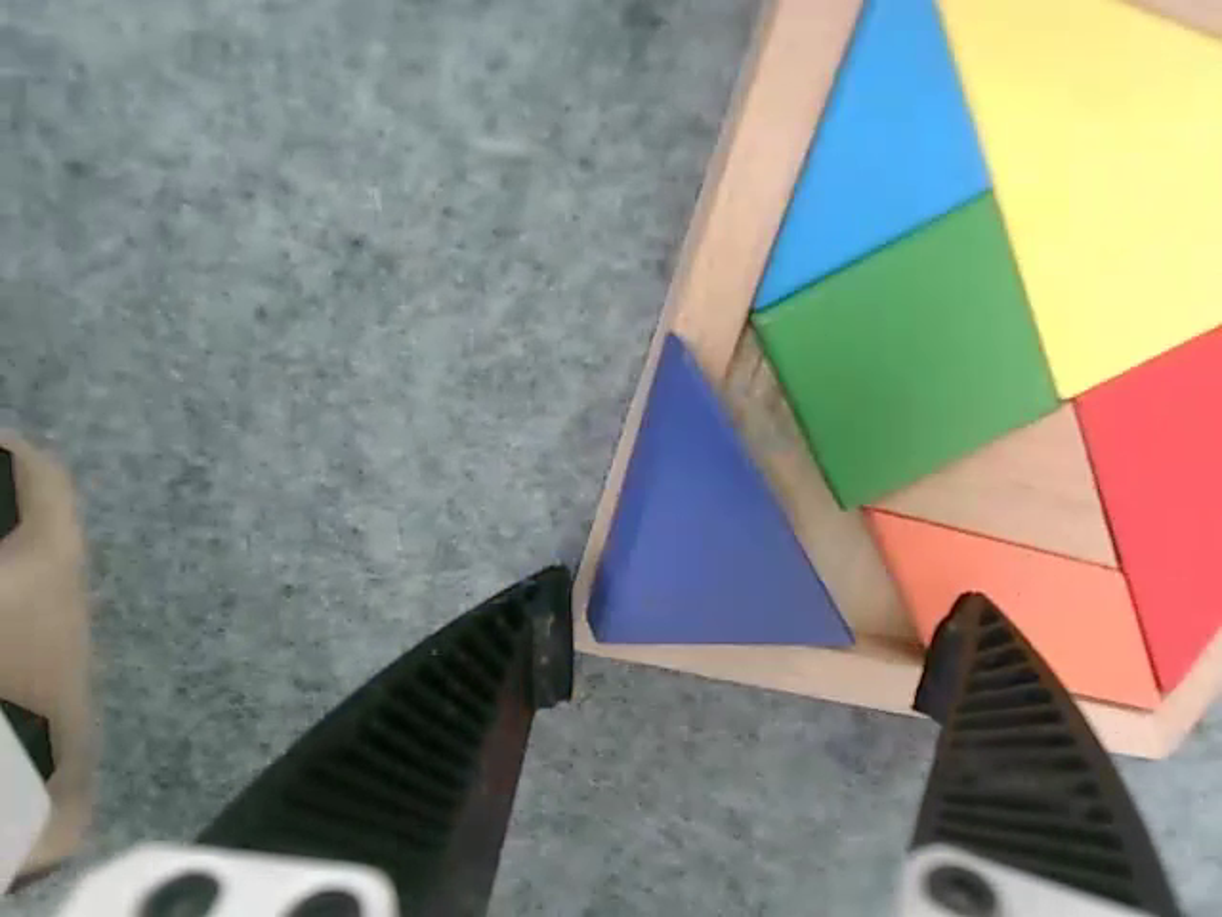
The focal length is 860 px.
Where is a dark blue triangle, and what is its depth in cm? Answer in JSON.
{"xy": [707, 535], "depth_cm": 12.9}
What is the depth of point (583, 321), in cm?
12.8
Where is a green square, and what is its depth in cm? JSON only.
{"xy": [907, 342], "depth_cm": 12.3}
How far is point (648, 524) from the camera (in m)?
0.13
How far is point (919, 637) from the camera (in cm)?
15.2
